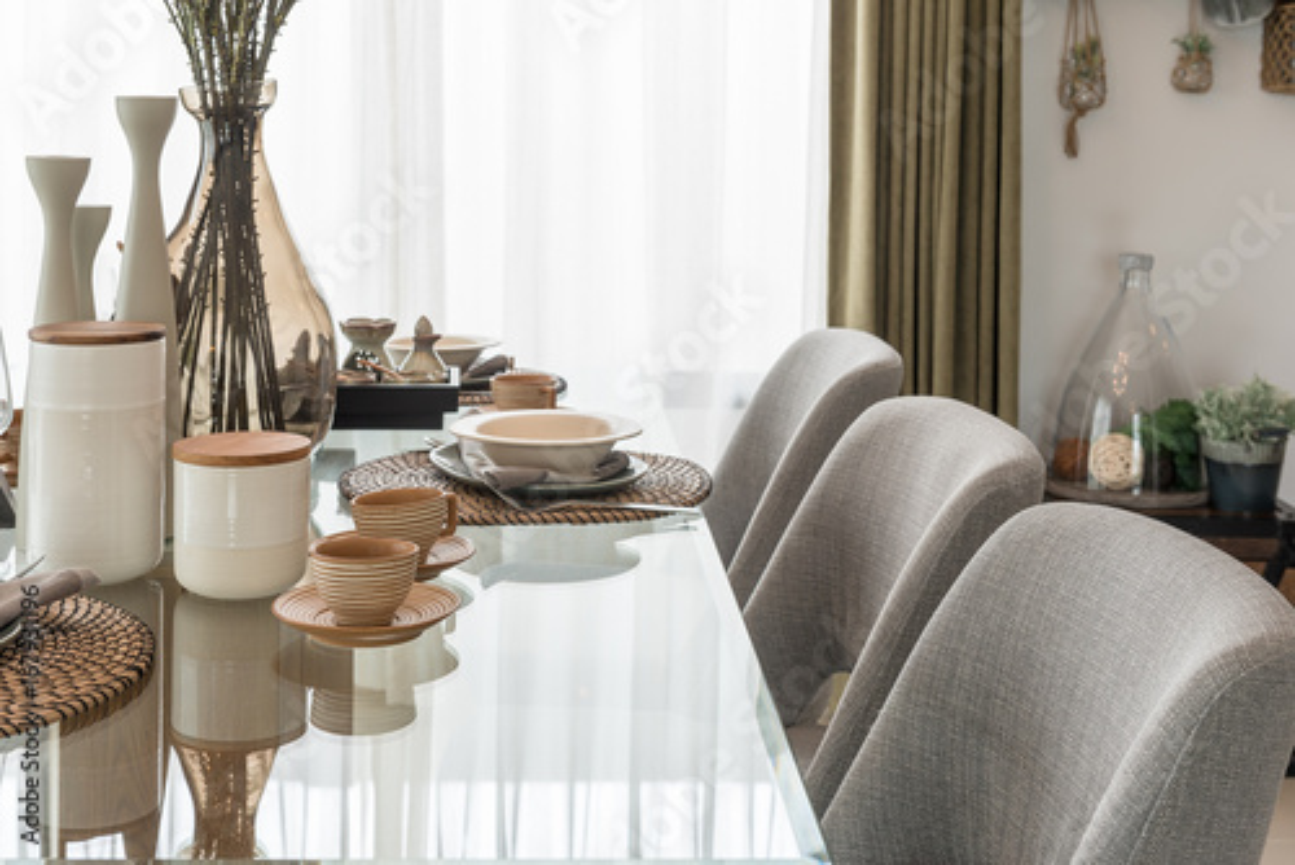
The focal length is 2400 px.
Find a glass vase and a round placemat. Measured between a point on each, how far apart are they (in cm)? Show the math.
Glass vase: pixel (244, 288), depth: about 220.6 cm
Round placemat: pixel (501, 514), depth: about 221.3 cm
Difference across the image: about 31.3 cm
Depth difference = 221.3 - 220.6 = 0.7 cm
Distance = sqrt(difference across the image^2 + depth difference^2) = sqrt(31.3^2 + 0.7^2) = 31.3 cm
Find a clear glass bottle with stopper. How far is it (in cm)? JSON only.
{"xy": [1130, 410], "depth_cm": 383.6}
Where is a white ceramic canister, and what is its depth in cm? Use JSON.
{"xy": [94, 446], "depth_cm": 193.3}
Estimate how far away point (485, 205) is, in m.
3.990
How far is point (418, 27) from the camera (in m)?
3.885
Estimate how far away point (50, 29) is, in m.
3.851
